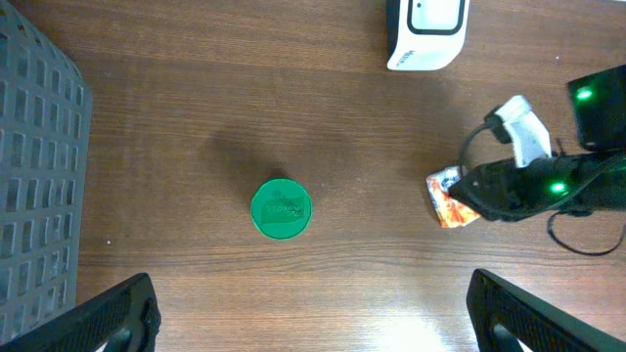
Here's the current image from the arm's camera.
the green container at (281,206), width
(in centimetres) 6.5 cm
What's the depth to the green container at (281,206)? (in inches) 13.4 in
